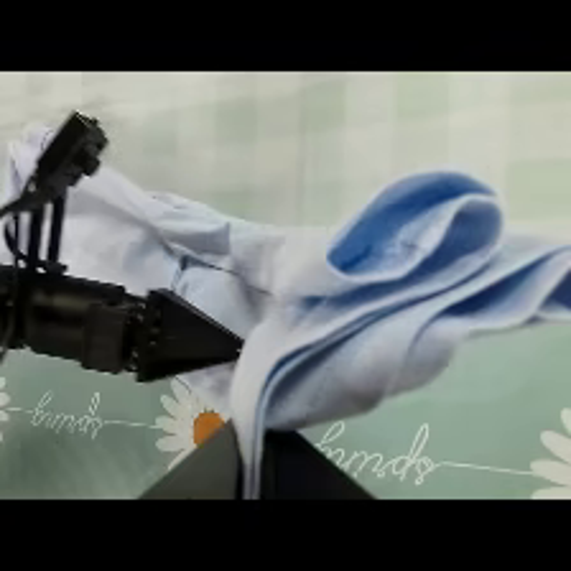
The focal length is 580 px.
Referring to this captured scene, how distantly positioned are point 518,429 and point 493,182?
0.554 feet

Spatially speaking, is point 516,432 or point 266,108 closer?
point 516,432

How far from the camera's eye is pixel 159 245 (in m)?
0.517

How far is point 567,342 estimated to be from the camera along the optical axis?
1.244 ft

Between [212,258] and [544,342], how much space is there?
257 mm

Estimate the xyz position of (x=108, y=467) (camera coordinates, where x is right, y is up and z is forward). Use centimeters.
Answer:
(-13.1, -14.1, 55.3)

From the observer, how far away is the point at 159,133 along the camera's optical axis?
20.94 inches

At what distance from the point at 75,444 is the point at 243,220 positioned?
0.904 feet

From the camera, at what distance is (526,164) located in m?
0.394

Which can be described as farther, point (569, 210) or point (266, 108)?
point (266, 108)

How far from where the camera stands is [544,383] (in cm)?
38.4

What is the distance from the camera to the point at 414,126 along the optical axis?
1.407 ft

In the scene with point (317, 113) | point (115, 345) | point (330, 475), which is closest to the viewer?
point (330, 475)

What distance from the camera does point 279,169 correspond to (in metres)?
0.479

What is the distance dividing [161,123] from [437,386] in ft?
1.083

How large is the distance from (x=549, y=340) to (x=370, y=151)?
18.5 cm

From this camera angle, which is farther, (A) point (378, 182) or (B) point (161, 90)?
(B) point (161, 90)

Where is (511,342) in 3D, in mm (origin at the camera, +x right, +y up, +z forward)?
(178, -17, 395)

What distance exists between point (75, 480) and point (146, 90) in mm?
377

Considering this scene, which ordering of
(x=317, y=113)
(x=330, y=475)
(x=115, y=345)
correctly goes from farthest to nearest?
(x=317, y=113), (x=115, y=345), (x=330, y=475)

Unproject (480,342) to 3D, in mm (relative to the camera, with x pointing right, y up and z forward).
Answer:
(161, -17, 404)

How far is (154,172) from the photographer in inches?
21.04

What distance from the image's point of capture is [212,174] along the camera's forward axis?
50.8cm
